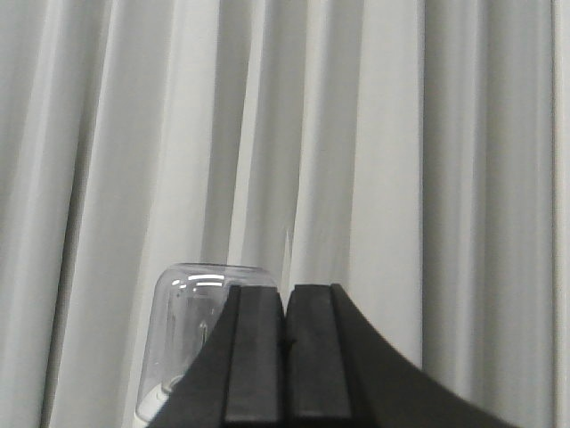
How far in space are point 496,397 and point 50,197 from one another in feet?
2.869

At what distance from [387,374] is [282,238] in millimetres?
764

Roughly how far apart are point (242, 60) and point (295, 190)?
0.272 meters

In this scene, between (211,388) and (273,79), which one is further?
(273,79)

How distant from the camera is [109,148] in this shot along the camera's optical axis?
81.0cm

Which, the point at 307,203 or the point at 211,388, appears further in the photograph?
the point at 307,203

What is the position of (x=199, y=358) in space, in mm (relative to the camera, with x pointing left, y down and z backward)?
(16, 29, -82)

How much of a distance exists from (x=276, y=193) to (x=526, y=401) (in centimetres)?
57.1

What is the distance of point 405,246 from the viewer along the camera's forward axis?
80.7 cm

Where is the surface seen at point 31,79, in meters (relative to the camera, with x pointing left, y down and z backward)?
(0.465, -0.221, -0.814)

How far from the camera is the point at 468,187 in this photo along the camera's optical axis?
0.827m

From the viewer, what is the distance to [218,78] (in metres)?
0.839

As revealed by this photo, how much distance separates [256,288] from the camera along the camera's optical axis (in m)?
0.110

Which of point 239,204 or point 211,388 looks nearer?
point 211,388

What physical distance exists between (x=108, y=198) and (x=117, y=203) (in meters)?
0.018

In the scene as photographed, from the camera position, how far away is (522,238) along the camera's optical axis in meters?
0.807

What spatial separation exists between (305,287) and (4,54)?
91.4 cm

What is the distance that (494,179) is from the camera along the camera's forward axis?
2.737ft

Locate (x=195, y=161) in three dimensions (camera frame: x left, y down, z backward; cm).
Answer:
(16.7, -7.2, -81.2)

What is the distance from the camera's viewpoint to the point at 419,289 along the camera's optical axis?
795 mm

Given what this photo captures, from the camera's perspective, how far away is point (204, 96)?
0.823 metres
